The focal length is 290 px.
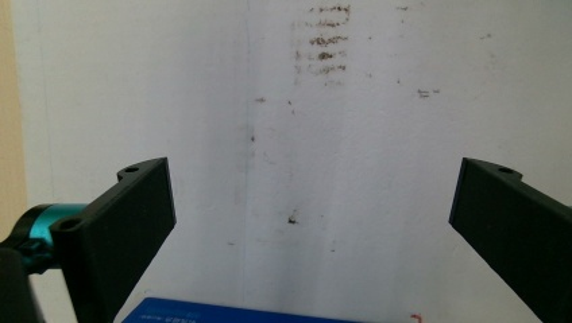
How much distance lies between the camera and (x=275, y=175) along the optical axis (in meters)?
0.242

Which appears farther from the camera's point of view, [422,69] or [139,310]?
[139,310]

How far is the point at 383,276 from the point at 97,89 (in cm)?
28.9

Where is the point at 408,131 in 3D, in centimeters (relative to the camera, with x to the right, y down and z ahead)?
(9.5, -2.4, 22.8)

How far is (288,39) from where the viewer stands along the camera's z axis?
0.226m

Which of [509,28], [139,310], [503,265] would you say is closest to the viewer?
[503,265]

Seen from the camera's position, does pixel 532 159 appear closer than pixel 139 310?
Yes

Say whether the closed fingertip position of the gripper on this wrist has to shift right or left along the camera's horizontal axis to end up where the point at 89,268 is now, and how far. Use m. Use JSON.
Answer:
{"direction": "left", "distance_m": 0.050}

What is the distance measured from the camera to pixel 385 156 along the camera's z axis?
23.2 cm

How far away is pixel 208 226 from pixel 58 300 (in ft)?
0.570

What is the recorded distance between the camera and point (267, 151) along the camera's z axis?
24.0 cm

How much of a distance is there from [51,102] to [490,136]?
362mm

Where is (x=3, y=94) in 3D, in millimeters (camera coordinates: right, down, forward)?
(-250, -59, 258)

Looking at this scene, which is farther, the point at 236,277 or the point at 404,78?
the point at 236,277

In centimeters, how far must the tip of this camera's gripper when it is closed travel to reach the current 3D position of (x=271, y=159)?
12.9

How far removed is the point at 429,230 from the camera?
0.777ft

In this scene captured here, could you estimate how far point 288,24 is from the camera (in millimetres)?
225

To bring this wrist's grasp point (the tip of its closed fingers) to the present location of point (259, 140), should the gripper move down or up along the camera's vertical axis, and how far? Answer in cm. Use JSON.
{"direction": "up", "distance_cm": 2.5}

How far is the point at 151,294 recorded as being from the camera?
0.881ft

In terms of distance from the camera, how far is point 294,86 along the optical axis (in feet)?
0.757

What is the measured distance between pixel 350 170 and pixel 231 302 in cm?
15.8

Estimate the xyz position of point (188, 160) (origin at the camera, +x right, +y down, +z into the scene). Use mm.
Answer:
(-83, -1, 247)

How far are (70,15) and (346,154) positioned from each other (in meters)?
0.253

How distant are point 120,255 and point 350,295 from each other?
22.5 cm

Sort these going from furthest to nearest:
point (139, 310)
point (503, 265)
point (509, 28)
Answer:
point (139, 310) → point (509, 28) → point (503, 265)

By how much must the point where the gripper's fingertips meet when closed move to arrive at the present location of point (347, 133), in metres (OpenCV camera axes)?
(0.039, -0.029, 0.118)

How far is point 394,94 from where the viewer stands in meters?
0.225
